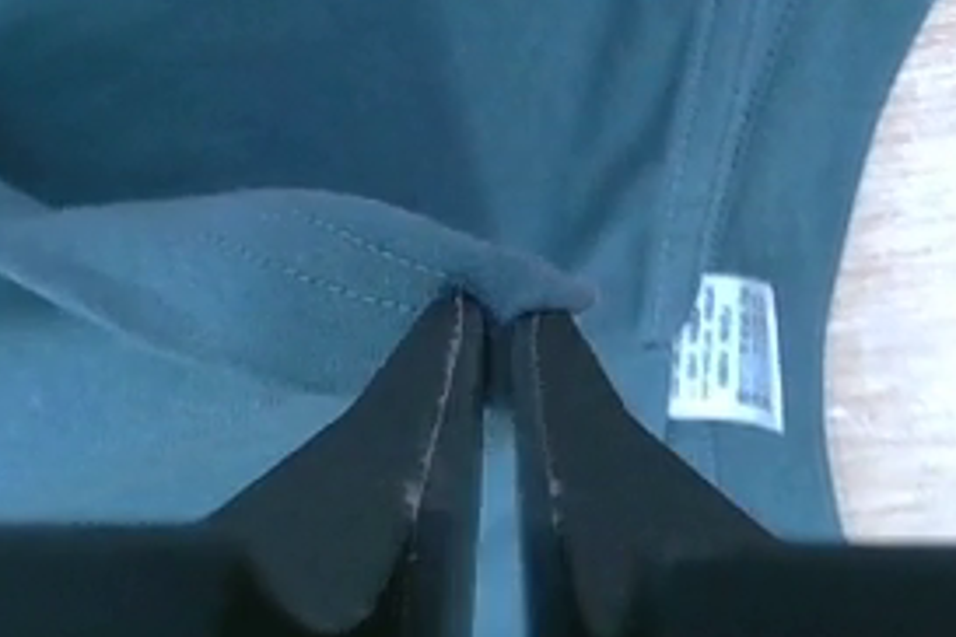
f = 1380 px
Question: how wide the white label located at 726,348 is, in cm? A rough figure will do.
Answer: 2 cm

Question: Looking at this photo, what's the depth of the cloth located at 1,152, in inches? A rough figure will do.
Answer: 10 in

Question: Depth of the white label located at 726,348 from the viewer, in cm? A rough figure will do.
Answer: 24 cm

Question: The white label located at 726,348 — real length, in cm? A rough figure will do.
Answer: 3 cm

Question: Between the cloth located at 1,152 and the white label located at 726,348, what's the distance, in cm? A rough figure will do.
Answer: 14 cm

